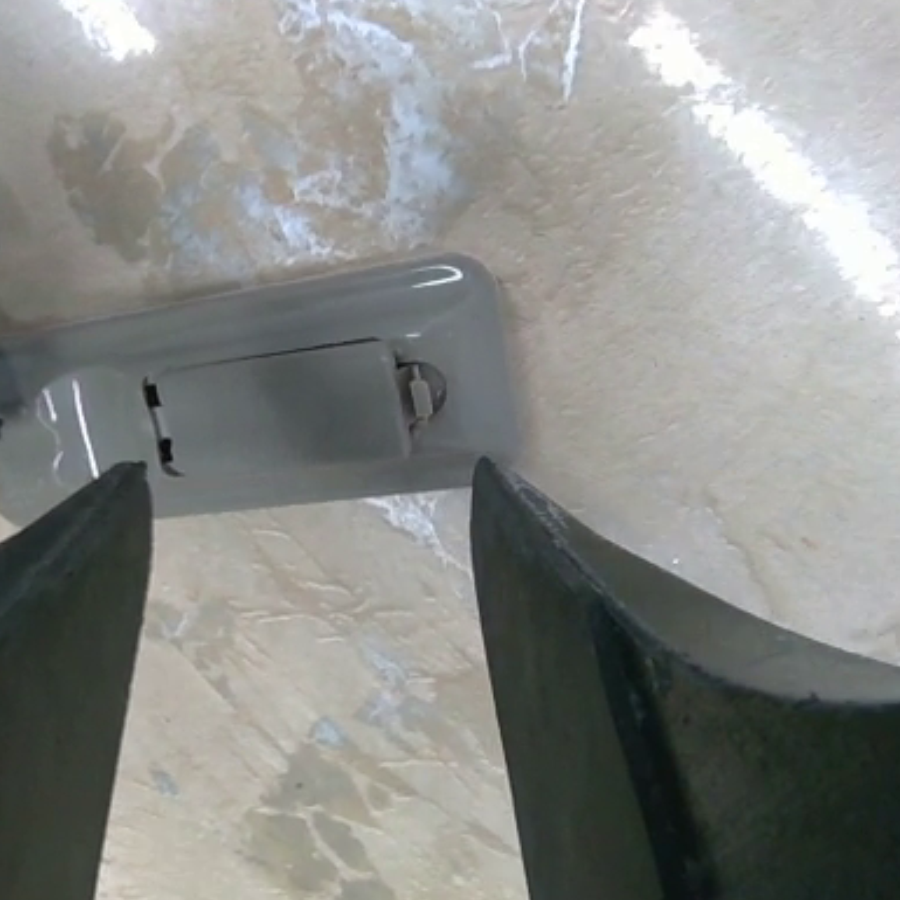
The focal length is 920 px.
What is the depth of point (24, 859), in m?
0.087
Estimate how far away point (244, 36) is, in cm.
20.1
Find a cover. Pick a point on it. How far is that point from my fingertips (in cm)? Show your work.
Where the fingertips would meet: pixel (306, 483), depth ≈ 14.9 cm
Cover: pixel (274, 410), depth ≈ 19.7 cm
Ahead = object depth - fingertip depth = 19.7 - 14.9 = 4.8 cm
Right of the fingertips ≈ -0.7 cm
Down from the fingertips ≈ -1.0 cm
Distance = √(ahead² + right² + down²) = √(4.8² + (-0.7)² + (-1.0)²) = 5.0 cm
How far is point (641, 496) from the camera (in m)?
0.200
